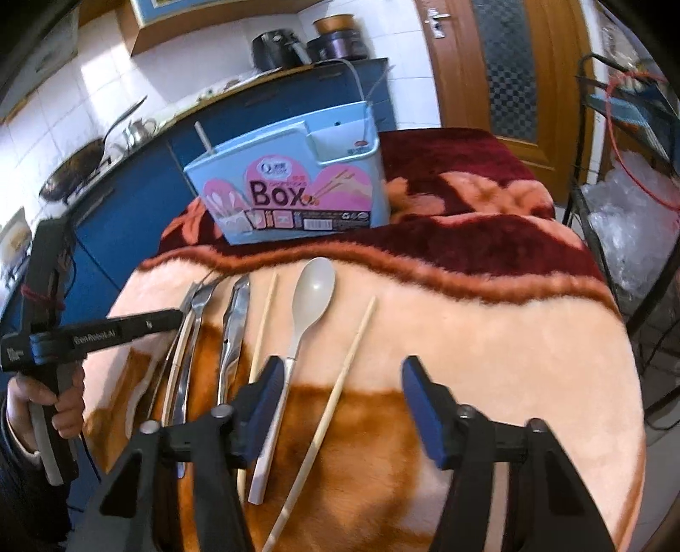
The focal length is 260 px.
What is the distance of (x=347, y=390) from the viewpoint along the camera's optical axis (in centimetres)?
13.6

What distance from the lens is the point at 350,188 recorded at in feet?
0.659

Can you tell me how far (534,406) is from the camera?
9.8 cm

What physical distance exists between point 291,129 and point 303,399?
185mm

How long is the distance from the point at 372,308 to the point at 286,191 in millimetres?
126

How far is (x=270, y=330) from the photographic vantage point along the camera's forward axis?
0.177 meters

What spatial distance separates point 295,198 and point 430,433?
0.204m

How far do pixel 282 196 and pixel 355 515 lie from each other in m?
0.234

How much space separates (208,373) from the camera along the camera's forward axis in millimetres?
165

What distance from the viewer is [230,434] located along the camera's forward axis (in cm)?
6.8

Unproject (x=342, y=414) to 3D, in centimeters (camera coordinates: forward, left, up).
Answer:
(12.7, -0.1, -6.3)

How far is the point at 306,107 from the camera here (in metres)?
0.842

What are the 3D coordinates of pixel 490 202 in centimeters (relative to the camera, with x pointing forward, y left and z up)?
(22.2, -15.2, 9.4)

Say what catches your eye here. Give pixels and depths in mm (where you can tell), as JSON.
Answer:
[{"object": "chopstick", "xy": [340, 382], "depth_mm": 138}, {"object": "grey spoon", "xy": [307, 297], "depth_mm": 179}, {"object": "wooden door", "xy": [510, 63]}]

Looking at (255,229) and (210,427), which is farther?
(255,229)

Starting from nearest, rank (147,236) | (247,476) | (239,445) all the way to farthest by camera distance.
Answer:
(239,445) → (247,476) → (147,236)

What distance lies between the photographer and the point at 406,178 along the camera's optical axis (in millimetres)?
272

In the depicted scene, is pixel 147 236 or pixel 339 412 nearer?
pixel 339 412
